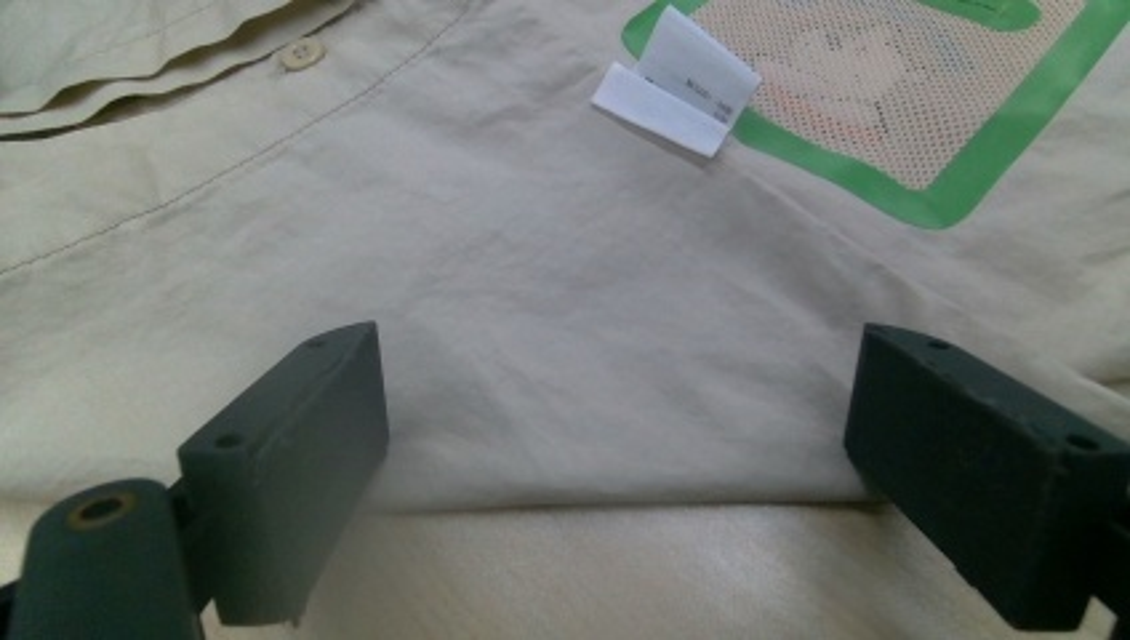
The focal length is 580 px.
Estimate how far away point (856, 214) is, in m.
0.120
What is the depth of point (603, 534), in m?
0.091
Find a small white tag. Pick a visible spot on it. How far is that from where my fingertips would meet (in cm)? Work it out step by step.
Where the fingertips would meet: at (610, 353), depth ≈ 11.2 cm
Small white tag: at (688, 86), depth ≈ 12.3 cm
Ahead = object depth - fingertip depth = 12.3 - 11.2 = 1.1 cm
Right of the fingertips ≈ 1.8 cm
Down from the fingertips ≈ -5.6 cm
Straight-line distance = √(ahead² + right² + down²) = √(1.1² + 1.8² + (-5.6)²) = 6.0 cm
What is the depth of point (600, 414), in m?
0.100
